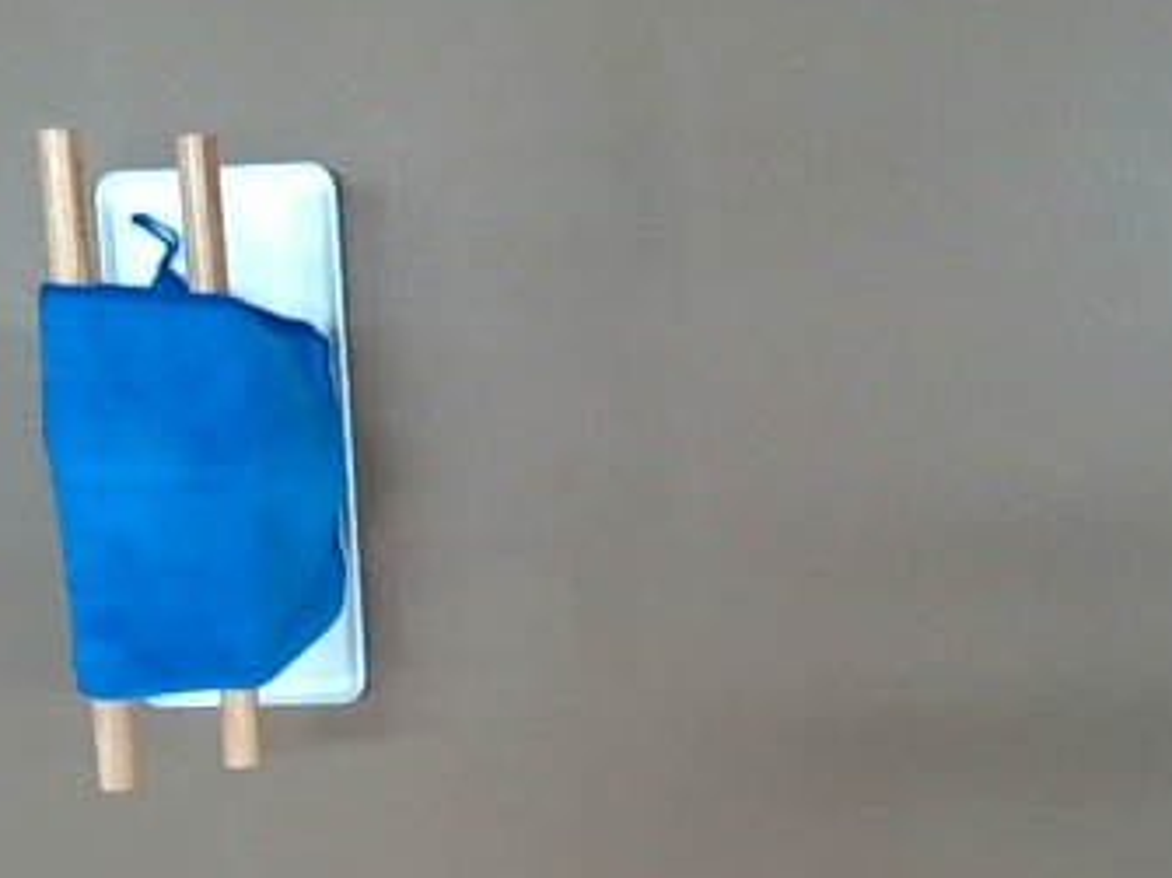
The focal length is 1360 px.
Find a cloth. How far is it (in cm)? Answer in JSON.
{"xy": [190, 421], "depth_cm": 49.3}
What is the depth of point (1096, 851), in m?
0.637
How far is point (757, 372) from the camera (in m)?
0.606
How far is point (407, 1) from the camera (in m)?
0.585
